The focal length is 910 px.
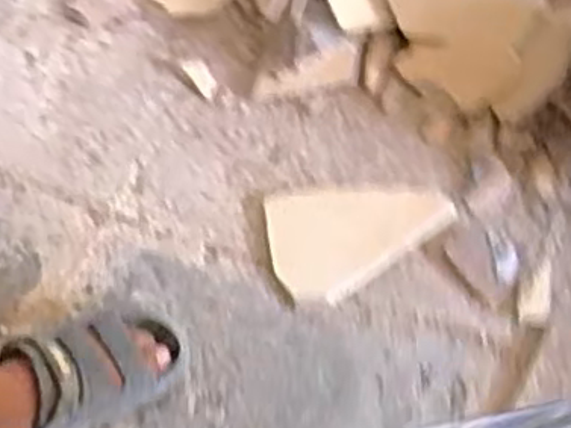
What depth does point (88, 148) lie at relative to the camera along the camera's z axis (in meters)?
1.200

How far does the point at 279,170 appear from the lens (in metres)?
1.163

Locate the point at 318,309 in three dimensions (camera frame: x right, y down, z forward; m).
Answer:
(0.038, 0.110, 1.049)

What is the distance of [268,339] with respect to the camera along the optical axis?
1.045m

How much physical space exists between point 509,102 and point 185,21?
47.0 cm

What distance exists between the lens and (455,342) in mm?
1013

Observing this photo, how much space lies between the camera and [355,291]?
1054 mm

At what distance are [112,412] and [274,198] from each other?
321mm

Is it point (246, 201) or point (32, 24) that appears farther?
point (32, 24)

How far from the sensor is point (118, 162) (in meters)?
1.186

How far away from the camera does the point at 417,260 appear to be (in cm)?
106.2

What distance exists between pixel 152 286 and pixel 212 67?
32.8cm

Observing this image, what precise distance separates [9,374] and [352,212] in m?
0.427

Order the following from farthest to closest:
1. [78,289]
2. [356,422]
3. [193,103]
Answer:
[193,103]
[78,289]
[356,422]

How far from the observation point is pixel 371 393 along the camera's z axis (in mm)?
1012

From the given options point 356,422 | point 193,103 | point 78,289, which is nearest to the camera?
point 356,422

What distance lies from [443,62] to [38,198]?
1.759 ft

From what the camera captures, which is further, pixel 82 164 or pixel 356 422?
pixel 82 164

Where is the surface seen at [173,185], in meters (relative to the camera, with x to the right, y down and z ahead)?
(-0.140, -0.036, 1.160)

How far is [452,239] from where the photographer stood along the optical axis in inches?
41.92

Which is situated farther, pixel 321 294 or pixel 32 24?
pixel 32 24

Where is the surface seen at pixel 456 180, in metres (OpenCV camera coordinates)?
(0.212, -0.041, 1.121)

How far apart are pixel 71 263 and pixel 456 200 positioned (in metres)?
0.472
